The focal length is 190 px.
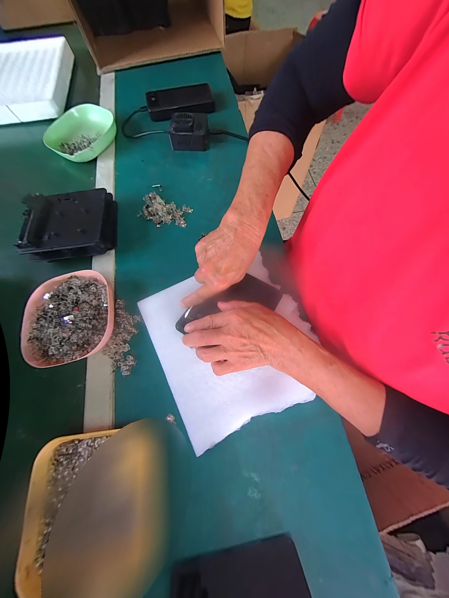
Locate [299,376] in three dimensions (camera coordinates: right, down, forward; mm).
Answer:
(91, 93, 231)

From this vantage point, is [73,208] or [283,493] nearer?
[283,493]

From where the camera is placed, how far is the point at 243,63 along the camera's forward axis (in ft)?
2.904

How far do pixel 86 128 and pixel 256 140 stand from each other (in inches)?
17.66

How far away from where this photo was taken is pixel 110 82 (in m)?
0.509

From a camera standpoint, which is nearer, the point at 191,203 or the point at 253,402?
the point at 253,402

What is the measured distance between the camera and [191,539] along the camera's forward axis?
21.8cm

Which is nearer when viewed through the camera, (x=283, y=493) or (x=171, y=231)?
(x=283, y=493)

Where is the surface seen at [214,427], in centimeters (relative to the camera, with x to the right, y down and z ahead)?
(-1.3, 16.5, 24.7)

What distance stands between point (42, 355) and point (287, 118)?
451 mm

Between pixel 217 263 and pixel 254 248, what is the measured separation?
52 millimetres

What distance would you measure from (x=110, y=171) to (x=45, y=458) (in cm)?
49.7

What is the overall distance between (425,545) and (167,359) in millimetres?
916

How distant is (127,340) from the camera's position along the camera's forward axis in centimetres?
29.2

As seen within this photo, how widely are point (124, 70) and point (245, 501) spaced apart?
0.955m

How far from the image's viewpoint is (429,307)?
0.151 metres

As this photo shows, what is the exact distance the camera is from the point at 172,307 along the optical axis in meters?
0.299

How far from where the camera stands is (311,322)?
294 mm

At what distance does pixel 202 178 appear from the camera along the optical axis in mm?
398

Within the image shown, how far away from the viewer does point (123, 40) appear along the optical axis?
57.3 centimetres

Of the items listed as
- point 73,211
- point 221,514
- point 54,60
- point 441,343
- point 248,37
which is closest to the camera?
point 441,343

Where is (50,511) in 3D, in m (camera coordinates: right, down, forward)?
(-0.205, 0.250, 0.227)

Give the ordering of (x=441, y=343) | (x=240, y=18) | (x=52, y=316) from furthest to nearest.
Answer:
(x=240, y=18)
(x=52, y=316)
(x=441, y=343)
